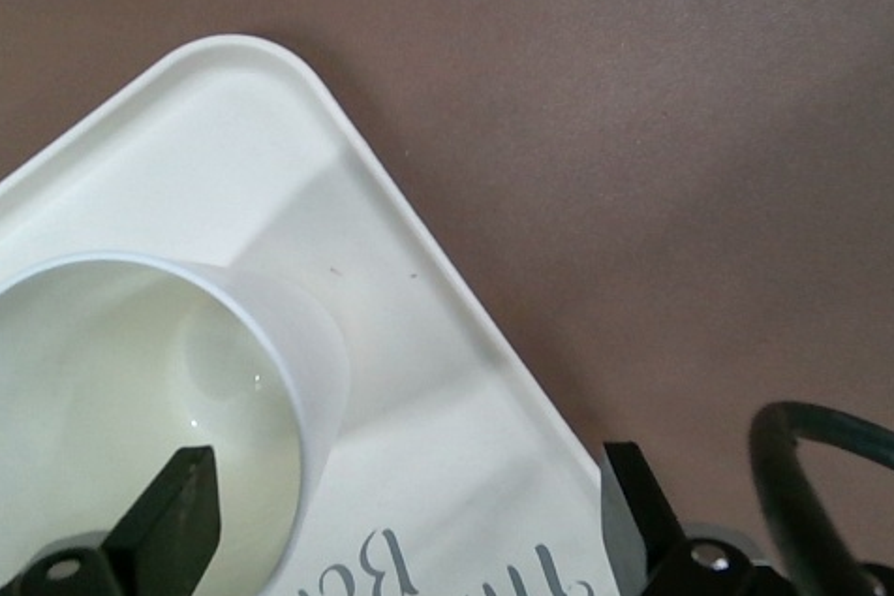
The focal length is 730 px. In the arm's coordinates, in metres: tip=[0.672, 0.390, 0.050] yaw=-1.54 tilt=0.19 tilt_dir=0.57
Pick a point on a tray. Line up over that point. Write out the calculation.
Tray: at (453, 527)
Spot straight below the gripper: (433, 409)
Offset right in the image: about 0.005 m
Offset up in the image: about -0.034 m
Image right, in the arm's axes = (cos(yaw), sin(yaw)) = (cos(-1.54), sin(-1.54)) = (0.031, -1.000)
Image up, in the arm's axes = (-sin(yaw), cos(yaw)) = (1.000, 0.031)
Move = offset right * image right + offset up * image up = 0.005 * (0.031, -1.000) + (-0.034) * (1.000, 0.031) = (-0.034, -0.006) m
Target = tip + move = (0.672, 0.390) + (-0.034, -0.006) = (0.638, 0.384) m
Length of the move = sqrt((-0.034)^2 + (-0.006)^2) = 0.035 m
Lined up to begin with (within 0.02 m)? 0.035 >= 0.02, so no
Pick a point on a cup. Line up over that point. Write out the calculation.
Cup: at (106, 361)
Spot straight below the gripper: (433, 409)
Offset right in the image: about -0.080 m
Offset up in the image: about 0.019 m
Image right, in the arm's axes = (cos(yaw), sin(yaw)) = (cos(-1.54), sin(-1.54)) = (0.031, -1.000)
Image up, in the arm's axes = (-sin(yaw), cos(yaw)) = (1.000, 0.031)
Move = offset right * image right + offset up * image up = -0.080 * (0.031, -1.000) + 0.019 * (1.000, 0.031) = (0.017, 0.081) m
Target = tip + move = (0.672, 0.390) + (0.017, 0.081) = (0.689, 0.471) m
Length of the move = sqrt(0.017^2 + 0.081^2) = 0.083 m
Lined up to begin with (within 0.02 m)? 0.083 >= 0.02, so no
